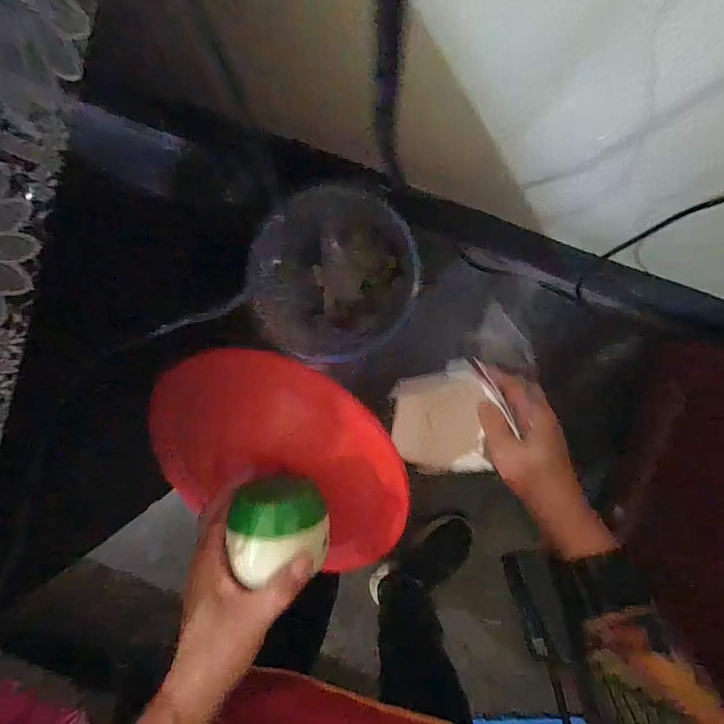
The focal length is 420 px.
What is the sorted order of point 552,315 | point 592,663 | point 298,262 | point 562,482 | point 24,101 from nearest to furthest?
point 24,101, point 592,663, point 562,482, point 298,262, point 552,315

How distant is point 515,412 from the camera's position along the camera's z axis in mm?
368

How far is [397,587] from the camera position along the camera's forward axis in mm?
703

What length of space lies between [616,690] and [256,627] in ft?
0.761

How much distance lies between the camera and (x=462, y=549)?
79.6 cm

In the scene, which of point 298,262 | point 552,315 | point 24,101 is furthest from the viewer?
point 552,315

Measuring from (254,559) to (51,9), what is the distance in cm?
29.7

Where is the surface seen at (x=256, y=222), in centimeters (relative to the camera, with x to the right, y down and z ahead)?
(-13.6, -18.1, 54.4)

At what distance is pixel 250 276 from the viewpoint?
54.8 cm

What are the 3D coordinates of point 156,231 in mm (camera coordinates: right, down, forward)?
(-211, -134, 431)

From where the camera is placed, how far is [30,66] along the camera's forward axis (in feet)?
0.469

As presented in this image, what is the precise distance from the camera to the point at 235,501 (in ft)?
1.005

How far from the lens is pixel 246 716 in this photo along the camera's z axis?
41.1 centimetres

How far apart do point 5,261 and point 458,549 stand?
0.815 m

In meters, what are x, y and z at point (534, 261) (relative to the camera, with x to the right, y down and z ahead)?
(0.308, -0.180, 0.748)

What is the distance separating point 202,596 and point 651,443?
65.7 centimetres

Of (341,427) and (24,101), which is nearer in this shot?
(24,101)

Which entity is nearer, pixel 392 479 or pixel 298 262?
pixel 392 479

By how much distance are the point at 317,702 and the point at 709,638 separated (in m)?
0.505

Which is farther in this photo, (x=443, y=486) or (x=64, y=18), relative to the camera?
(x=443, y=486)

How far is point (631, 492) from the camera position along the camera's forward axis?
2.187ft

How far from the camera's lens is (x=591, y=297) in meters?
0.715

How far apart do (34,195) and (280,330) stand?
40.4cm
